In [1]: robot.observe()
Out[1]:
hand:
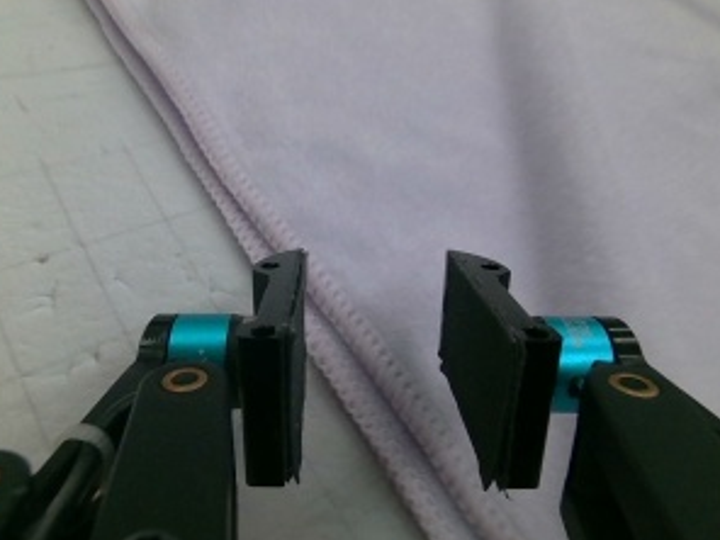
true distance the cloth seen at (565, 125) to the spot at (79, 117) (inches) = 6.7
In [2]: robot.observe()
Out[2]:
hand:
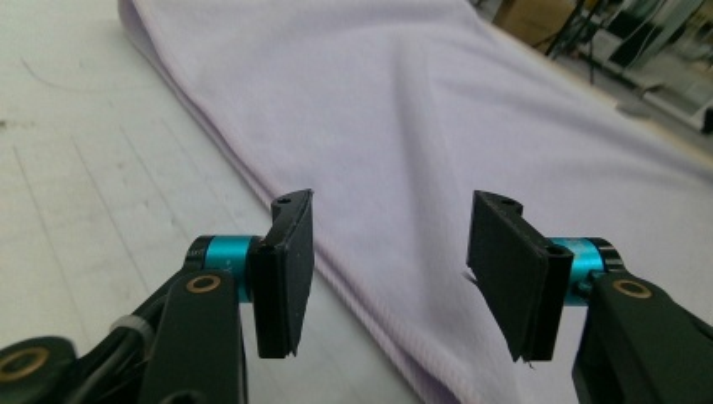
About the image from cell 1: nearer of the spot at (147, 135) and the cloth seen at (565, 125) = spot at (147, 135)
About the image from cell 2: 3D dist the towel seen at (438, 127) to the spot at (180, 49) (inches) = 7.1
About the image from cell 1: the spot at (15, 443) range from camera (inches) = 3.4
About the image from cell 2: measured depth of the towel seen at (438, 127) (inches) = 10.3
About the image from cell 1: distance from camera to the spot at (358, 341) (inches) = 4.5
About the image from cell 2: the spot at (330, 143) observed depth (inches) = 8.4
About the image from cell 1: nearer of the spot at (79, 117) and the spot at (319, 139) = spot at (79, 117)
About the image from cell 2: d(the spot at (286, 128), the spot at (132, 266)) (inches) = 4.4
